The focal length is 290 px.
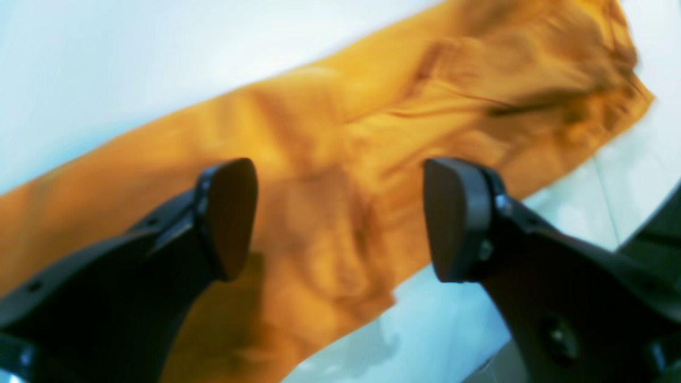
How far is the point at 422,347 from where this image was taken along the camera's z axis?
0.192 meters

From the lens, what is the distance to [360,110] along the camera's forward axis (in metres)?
0.170

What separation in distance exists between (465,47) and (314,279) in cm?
17.4

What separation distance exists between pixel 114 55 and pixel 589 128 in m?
0.318

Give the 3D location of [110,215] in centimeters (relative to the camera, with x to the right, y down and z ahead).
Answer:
(-10.6, 0.9, 12.9)

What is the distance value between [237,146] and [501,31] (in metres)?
0.191

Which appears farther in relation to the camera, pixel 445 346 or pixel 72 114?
pixel 445 346

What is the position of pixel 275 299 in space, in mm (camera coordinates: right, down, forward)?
(-38, 57, 157)

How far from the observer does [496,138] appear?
0.674ft

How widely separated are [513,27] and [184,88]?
21.4 centimetres

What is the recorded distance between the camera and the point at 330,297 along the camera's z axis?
166 millimetres

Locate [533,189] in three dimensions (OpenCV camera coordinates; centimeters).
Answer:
(14.6, -0.4, 22.4)

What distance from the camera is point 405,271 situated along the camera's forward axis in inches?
7.26

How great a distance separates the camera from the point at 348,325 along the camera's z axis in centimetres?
17.3

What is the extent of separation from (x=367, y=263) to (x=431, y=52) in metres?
0.136

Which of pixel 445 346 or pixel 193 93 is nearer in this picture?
pixel 193 93

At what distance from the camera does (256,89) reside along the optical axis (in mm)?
147

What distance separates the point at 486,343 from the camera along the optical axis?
20.8cm

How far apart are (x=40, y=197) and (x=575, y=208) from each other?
355 millimetres

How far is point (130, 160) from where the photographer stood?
13.5cm
